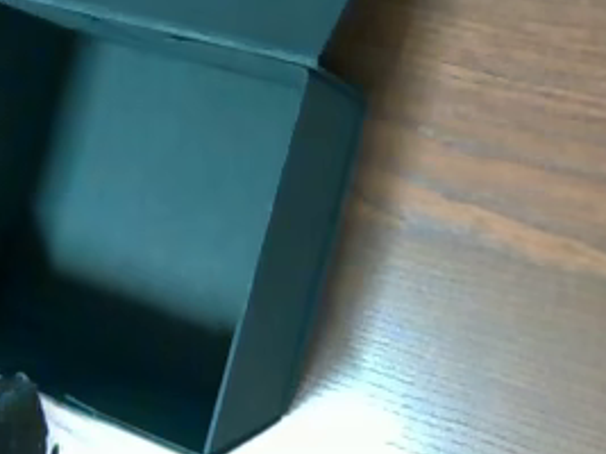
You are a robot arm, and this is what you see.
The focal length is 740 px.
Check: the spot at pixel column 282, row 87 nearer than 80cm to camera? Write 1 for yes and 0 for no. 1
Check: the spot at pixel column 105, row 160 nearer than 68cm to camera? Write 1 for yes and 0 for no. 1
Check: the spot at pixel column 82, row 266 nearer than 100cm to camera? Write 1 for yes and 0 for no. 1
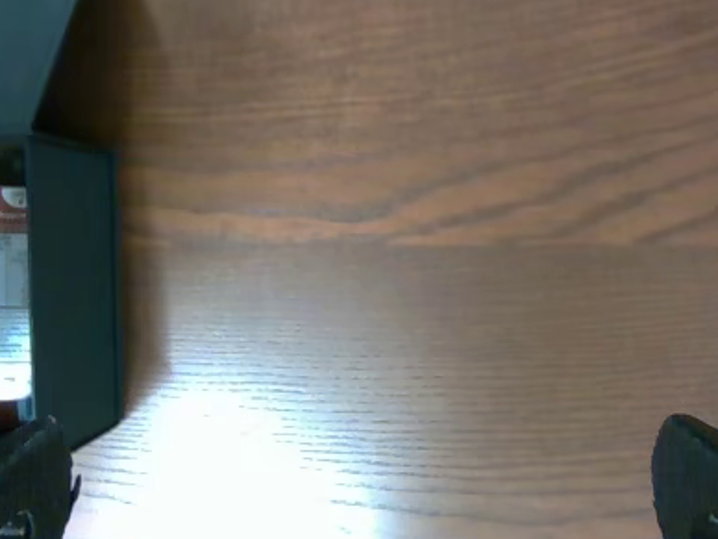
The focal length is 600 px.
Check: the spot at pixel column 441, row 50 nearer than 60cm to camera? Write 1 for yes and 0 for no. 1
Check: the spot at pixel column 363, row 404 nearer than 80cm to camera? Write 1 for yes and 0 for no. 1
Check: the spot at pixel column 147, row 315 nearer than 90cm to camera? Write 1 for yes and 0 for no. 1
